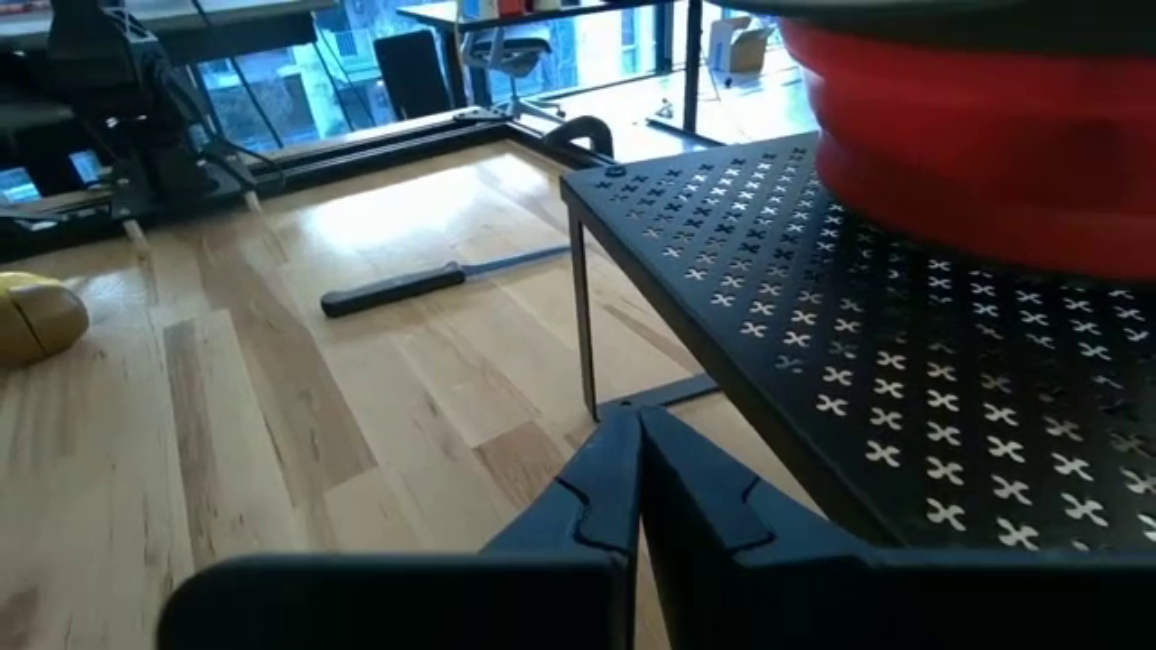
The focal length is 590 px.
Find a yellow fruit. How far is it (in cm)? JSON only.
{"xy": [37, 316], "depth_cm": 38.4}
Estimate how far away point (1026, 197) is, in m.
0.152
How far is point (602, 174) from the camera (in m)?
0.256
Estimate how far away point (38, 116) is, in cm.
74.1
